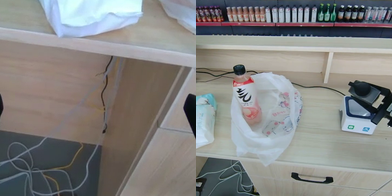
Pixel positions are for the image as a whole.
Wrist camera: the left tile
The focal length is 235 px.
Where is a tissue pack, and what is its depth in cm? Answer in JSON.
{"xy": [92, 1], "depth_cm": 26.8}
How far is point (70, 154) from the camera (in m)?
1.176
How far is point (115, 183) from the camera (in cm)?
69.4
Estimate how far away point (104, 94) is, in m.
0.931
